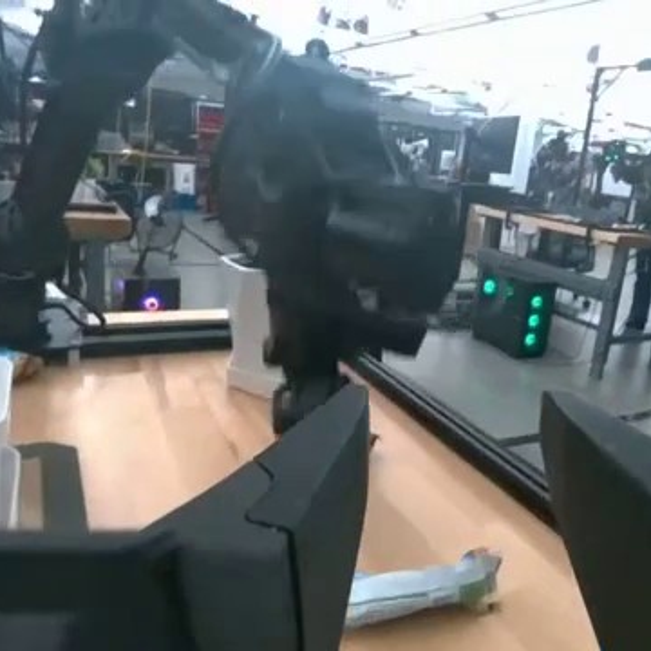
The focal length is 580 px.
Query: Looking at this photo, what's the depth of the silvery bar at [425, 588], in mm?
Result: Its depth is about 337 mm.
Query: Tell me whether the silvery bar at [425, 588] is above or below the gripper axis in the wrist view, and how far. (in mm)
Result: 209 mm down in the wrist view.
